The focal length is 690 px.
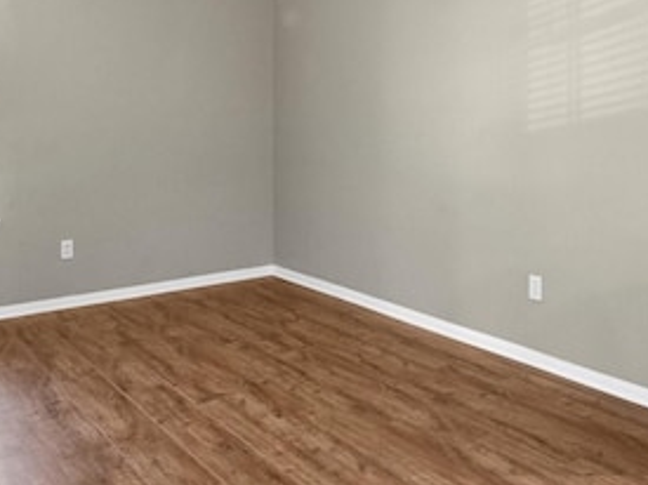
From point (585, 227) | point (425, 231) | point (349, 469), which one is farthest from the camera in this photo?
point (425, 231)

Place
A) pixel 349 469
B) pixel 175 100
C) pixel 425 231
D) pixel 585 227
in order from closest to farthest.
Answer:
pixel 349 469
pixel 585 227
pixel 425 231
pixel 175 100

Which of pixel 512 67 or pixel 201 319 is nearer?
pixel 512 67

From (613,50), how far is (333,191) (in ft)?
7.23

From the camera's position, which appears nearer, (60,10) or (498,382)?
(498,382)

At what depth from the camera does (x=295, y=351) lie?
372cm

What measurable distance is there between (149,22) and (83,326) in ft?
6.60

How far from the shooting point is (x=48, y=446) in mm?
2757

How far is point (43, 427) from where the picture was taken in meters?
2.91

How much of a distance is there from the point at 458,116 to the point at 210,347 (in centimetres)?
180

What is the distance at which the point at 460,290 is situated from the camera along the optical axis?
383 centimetres

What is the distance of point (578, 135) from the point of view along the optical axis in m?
3.11

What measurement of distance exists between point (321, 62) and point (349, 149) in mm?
674

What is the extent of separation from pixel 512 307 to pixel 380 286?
101 cm

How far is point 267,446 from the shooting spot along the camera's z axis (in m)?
2.74

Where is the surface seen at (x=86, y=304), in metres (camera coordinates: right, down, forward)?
(-1.52, 0.36, 4.60)

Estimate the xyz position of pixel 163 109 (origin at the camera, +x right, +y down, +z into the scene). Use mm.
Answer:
(-1110, -944, 4739)

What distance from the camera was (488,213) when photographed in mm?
3619

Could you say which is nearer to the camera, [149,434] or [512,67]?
[149,434]

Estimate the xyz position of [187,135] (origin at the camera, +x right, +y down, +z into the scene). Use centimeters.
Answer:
(-96, -78, 486)

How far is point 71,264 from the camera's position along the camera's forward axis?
14.9ft

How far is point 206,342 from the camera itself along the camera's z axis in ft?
12.7

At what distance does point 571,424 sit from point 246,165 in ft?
10.0
